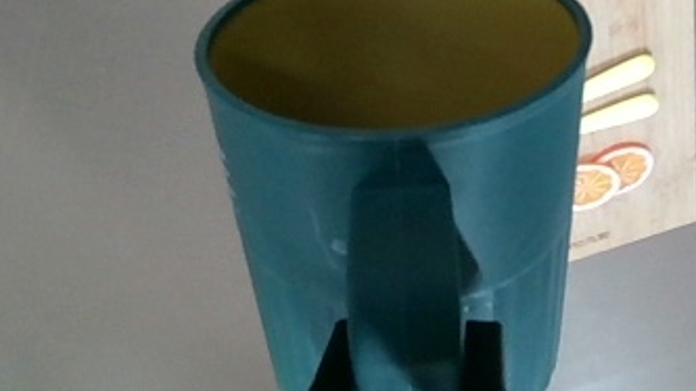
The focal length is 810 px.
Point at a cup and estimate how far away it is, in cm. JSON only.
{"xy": [391, 93], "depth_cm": 21.3}
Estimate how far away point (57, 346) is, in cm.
67.5
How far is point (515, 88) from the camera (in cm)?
19.4
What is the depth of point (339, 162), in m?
0.136
